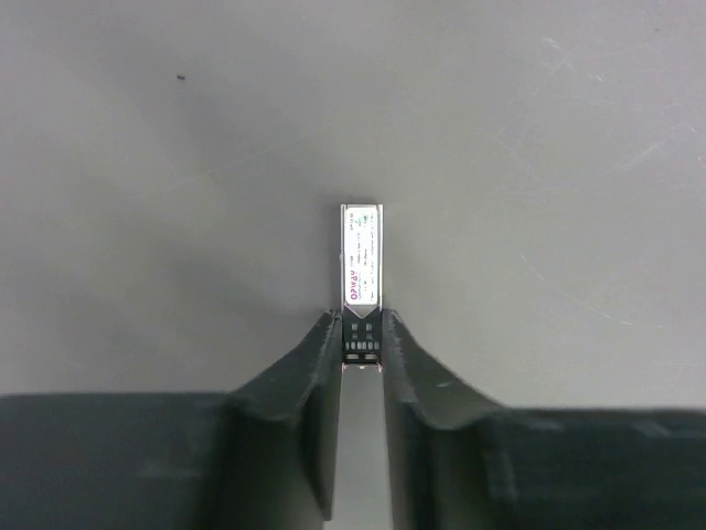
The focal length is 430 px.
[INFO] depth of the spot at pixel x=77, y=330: 6 inches
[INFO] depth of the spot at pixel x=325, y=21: 5 inches
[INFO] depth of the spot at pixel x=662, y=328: 6 inches
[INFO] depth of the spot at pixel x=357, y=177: 6 inches
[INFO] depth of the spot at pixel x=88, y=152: 6 inches
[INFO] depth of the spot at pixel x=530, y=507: 1 inch
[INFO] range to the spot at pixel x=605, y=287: 6 inches
